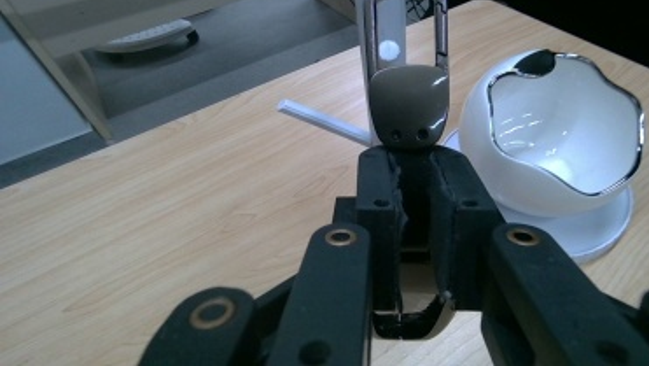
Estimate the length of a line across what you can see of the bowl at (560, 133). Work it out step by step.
Real size ≈ 12.0 cm
Opposite edges: (482, 80), (618, 192)
Size in pixels = √((618 - 482)² + (192 - 80)²) = 176 px
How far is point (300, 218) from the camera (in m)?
0.337
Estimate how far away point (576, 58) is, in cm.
30.4
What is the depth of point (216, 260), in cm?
31.2
